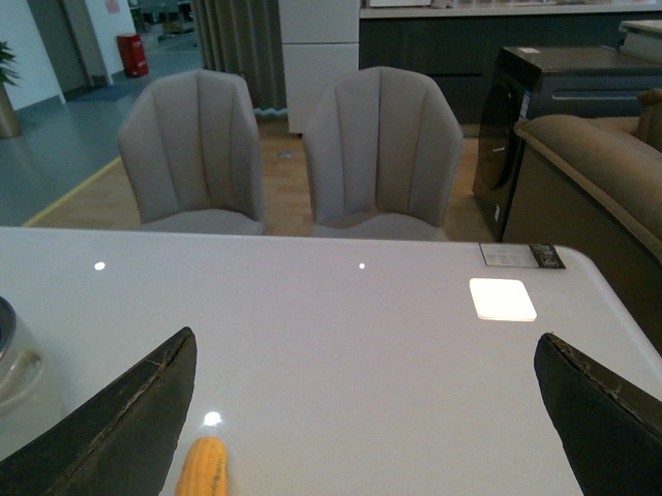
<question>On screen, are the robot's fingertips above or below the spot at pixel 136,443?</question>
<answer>Above</answer>
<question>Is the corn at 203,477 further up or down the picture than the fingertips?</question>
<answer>Down</answer>
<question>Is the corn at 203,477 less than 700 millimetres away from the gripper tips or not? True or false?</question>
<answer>True</answer>
